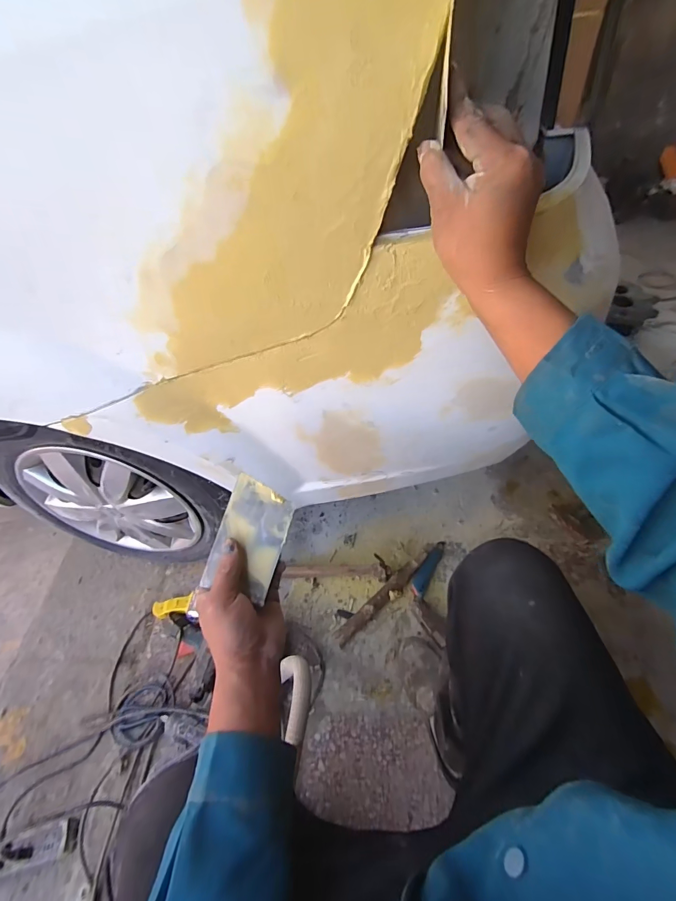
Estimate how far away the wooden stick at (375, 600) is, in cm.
95.4
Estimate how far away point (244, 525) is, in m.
0.44
